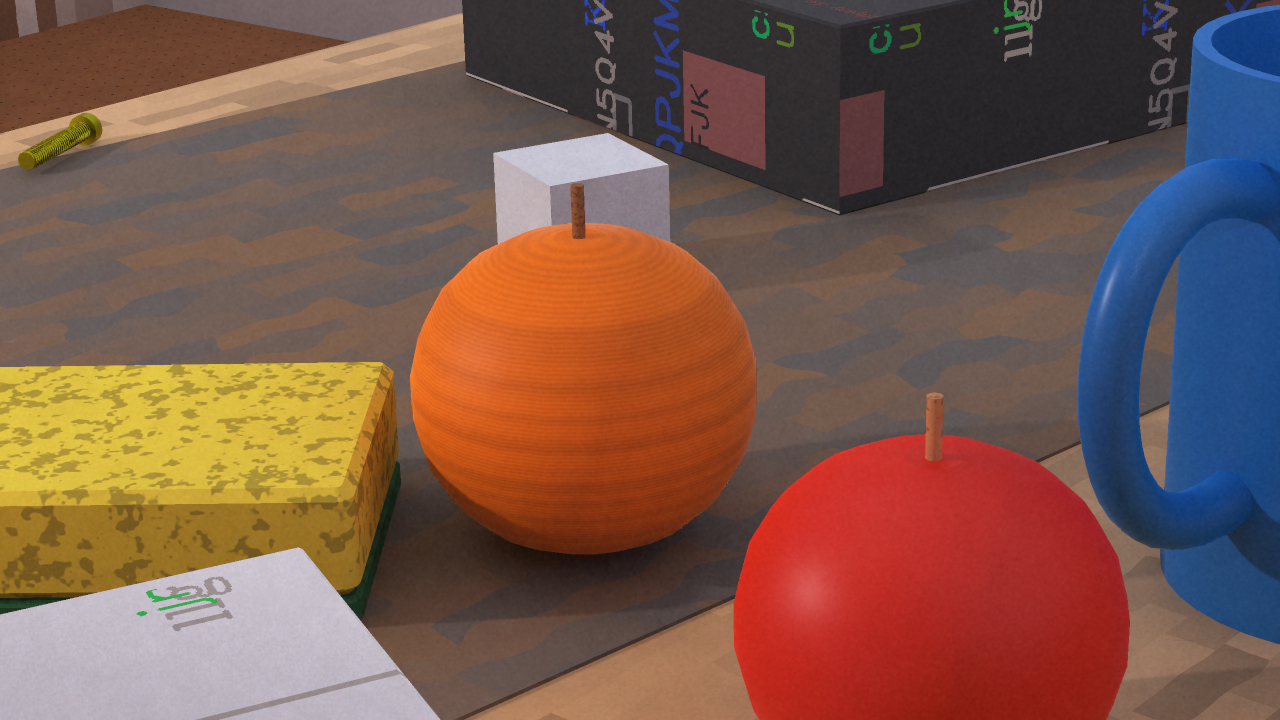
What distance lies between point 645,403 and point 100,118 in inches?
15.03

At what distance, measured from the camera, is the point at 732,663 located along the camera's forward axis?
0.413m

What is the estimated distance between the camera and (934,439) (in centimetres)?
35.3

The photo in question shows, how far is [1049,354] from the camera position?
0.541 metres

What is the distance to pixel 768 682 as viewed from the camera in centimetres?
35.2

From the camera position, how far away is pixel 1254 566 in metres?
0.413

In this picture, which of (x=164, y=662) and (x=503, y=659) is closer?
(x=164, y=662)

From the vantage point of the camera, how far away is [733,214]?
64.1 cm

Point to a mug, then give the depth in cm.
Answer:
[1208,344], 41.0 cm

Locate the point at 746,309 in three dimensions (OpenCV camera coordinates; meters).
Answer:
(0.026, -0.012, 0.573)

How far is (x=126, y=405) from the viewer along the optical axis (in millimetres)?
455

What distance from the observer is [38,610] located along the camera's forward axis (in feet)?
0.913

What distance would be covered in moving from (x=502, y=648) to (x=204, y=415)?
78mm

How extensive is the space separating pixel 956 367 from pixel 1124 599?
0.600 feet

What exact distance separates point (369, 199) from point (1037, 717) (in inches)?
14.19

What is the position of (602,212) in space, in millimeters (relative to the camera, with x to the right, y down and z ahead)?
(-9, -36, 571)

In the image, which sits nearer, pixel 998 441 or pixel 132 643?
pixel 132 643
